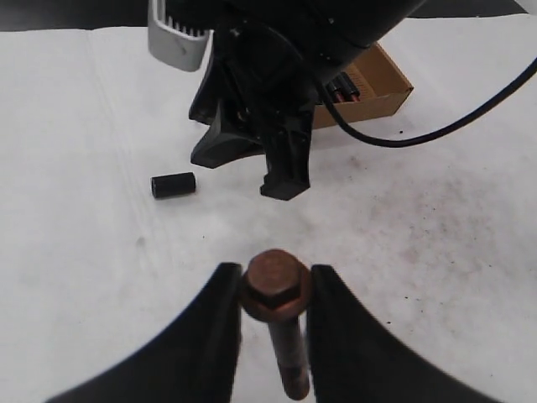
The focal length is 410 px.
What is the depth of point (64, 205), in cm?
32.3
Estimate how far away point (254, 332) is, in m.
0.296
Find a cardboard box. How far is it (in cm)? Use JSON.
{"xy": [382, 85], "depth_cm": 49.1}
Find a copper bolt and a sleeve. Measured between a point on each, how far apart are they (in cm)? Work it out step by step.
Copper bolt: pixel (285, 344), depth ~ 12.5 cm
Sleeve: pixel (174, 185), depth ~ 33.9 cm
Gap across the image ~ 9.5 cm
Depth gap = 33.9 - 12.5 = 21.4 cm
Straight-line distance = sqrt(gap across the image**2 + depth gap**2) = sqrt(9.5**2 + 21.4**2) = 23.4 cm
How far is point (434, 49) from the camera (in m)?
0.601
